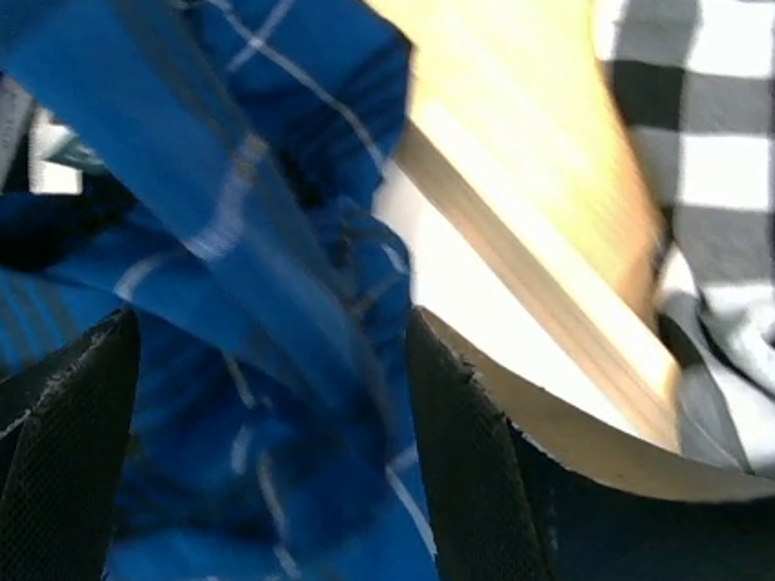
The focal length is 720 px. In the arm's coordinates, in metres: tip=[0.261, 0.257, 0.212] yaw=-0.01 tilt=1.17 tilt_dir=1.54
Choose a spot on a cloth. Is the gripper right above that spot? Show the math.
Cloth: at (739, 73)
Spot straight below the gripper: (262, 349)
Error right in the image ~ 0.242 m
Error up in the image ~ 0.154 m
Image right, in the arm's axes = (cos(yaw), sin(yaw)) = (cos(-0.01), sin(-0.01)) = (1.000, -0.010)
Image up, in the arm's axes = (-sin(yaw), cos(yaw)) = (0.010, 1.000)
Move = error right * image right + error up * image up = 0.242 * (1.000, -0.010) + 0.154 * (0.010, 1.000) = (0.244, 0.152) m
New position = tip + move = (0.261, 0.257) + (0.244, 0.152) = (0.505, 0.409) m
Length of the move = sqrt(0.244**2 + 0.152**2) = 0.287 m
Lined up (within 0.02 m)? 0.287 >= 0.02, so no
